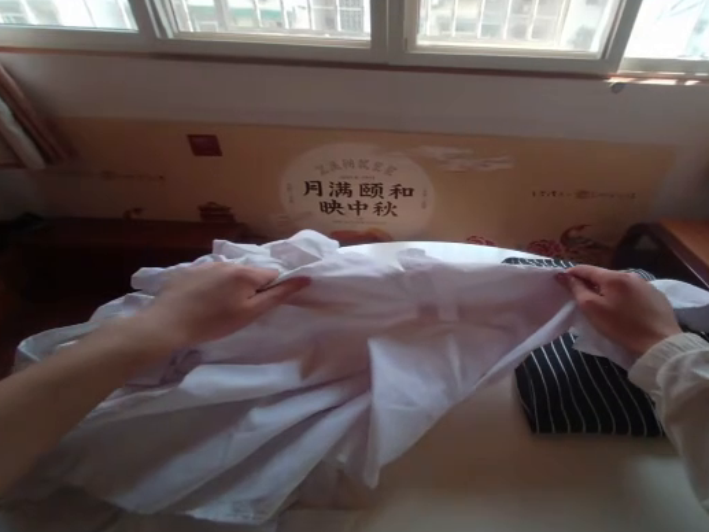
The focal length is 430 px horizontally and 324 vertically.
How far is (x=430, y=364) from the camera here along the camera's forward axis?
0.42m

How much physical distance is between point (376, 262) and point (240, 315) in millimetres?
150

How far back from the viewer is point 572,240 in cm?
159.6

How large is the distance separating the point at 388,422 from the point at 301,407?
0.08m

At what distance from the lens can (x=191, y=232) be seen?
1.78 m

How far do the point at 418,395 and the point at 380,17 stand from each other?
1.30 metres

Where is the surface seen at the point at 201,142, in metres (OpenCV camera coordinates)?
(-0.490, -0.537, 1.484)

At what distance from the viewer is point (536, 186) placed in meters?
1.43

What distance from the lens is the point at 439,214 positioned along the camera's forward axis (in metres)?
1.58

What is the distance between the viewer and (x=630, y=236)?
1.38m

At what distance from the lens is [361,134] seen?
140.3 centimetres

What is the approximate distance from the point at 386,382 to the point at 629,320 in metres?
0.23

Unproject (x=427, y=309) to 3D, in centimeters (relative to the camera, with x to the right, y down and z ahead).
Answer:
(8.3, 6.5, 48.5)

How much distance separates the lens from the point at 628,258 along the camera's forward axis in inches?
58.45

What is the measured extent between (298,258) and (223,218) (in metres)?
1.21

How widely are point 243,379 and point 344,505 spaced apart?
6.26 inches

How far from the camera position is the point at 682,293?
1.588ft

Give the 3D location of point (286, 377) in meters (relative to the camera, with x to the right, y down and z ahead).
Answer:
(-0.060, 0.135, 0.425)
